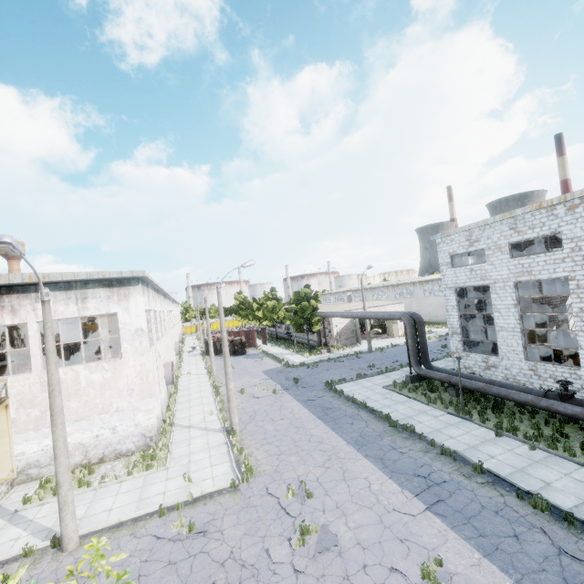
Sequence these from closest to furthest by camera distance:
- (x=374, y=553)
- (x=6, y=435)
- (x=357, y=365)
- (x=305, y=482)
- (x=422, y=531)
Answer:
1. (x=374, y=553)
2. (x=422, y=531)
3. (x=305, y=482)
4. (x=6, y=435)
5. (x=357, y=365)

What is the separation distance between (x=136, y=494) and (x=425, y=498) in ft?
38.6

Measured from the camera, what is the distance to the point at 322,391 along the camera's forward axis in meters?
22.8

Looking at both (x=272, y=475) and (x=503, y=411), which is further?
(x=503, y=411)

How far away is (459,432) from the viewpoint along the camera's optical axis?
1450 cm

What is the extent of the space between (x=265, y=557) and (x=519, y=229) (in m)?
21.3

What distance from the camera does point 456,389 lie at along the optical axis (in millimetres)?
18797

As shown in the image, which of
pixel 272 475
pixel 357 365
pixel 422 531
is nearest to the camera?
pixel 422 531

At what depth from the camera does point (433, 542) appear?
8539 mm

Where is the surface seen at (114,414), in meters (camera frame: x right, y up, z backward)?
(-9.78, -6.76, -16.09)

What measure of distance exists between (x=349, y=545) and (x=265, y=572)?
2.56m

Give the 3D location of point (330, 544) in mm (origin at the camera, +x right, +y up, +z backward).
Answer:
(1158, -7534, -8719)

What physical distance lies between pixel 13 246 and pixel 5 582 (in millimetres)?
9784

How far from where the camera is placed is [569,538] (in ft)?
26.7

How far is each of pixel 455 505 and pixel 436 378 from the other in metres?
11.2

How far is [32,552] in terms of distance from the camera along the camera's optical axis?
9.95m

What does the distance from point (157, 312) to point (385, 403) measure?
19.5m

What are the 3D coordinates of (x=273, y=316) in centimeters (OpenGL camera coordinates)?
(-341, -440, -5319)

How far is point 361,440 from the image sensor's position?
48.8 ft

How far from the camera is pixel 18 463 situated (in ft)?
48.0

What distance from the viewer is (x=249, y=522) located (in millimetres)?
10203

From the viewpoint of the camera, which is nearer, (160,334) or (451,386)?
(451,386)

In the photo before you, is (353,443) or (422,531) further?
(353,443)
